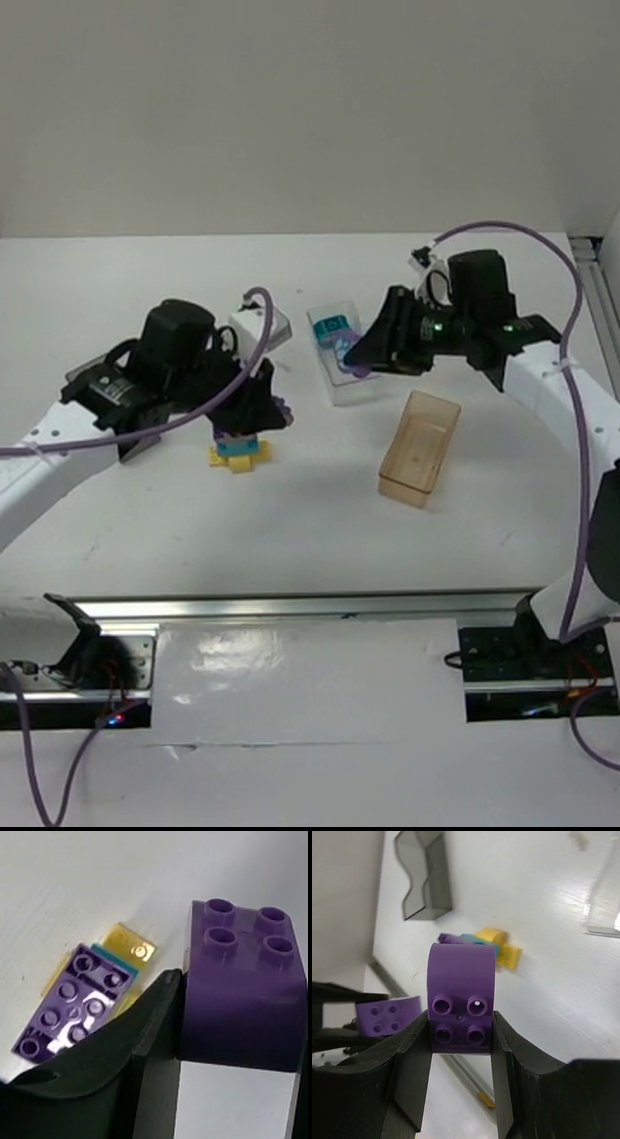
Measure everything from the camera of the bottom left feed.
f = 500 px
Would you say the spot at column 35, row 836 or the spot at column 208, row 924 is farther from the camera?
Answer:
The spot at column 35, row 836
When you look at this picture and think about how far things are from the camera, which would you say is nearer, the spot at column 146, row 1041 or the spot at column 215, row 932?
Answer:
The spot at column 146, row 1041
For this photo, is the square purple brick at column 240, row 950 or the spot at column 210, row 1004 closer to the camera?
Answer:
The spot at column 210, row 1004
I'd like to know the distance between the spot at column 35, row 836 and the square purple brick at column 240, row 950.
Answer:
Around 24.3 centimetres
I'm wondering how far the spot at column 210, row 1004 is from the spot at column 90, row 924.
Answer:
Around 23.7 centimetres
